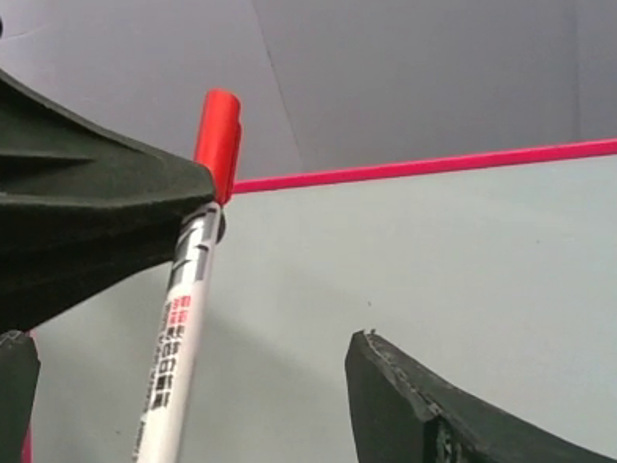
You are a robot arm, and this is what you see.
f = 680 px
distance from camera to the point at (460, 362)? 277 millimeters
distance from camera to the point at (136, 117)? 786 millimeters
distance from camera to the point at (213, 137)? 193 millimeters
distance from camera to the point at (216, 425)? 308 millimeters
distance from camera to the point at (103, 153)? 186 millimeters
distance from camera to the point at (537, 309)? 270 millimeters
